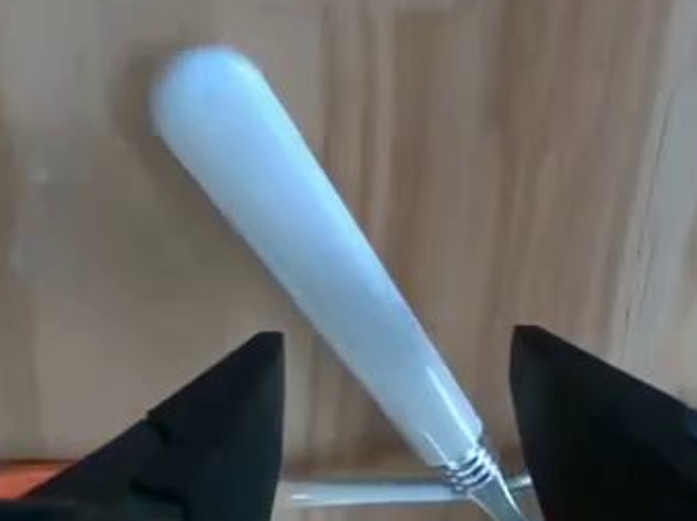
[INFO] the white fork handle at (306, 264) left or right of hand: Left
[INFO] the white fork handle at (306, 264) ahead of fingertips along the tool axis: 1 centimeter
